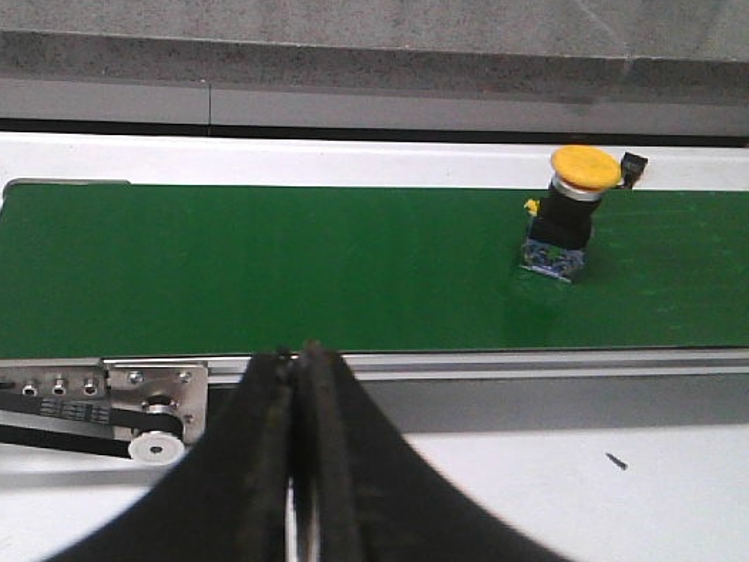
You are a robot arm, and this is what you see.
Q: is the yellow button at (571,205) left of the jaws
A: no
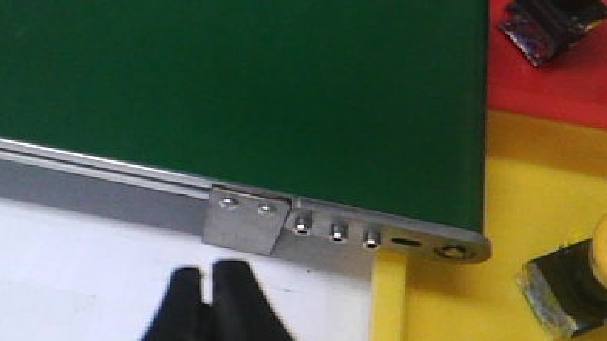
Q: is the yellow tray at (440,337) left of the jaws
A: no
